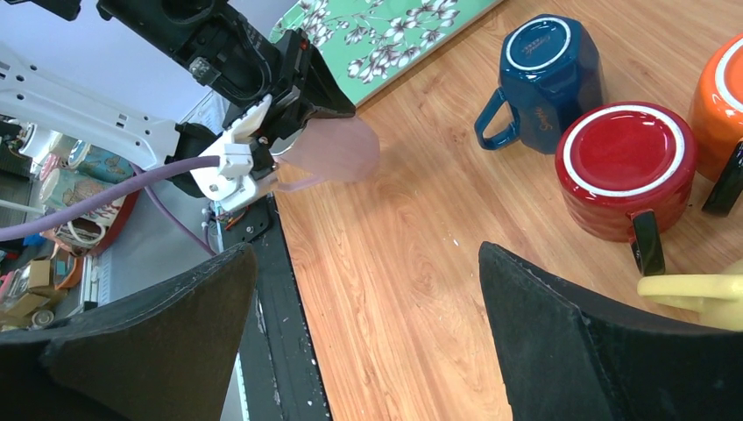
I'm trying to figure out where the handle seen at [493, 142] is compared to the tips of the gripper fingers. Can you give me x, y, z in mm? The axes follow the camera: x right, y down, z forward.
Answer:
[134, -85, 234]
